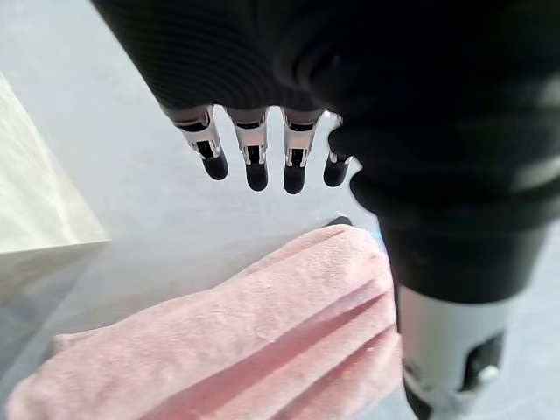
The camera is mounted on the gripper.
From where this photo was taken, how far away is the point at (528, 32)? -> 37 millimeters
In terms of distance from the camera, does the point at (474, 128) exceed the point at (206, 350)? True or false? -> false
How far away does the point at (186, 376) sit from the point where this was shot? -> 226 millimeters
How far does the camera sit from the point at (163, 38)? -> 62 millimeters
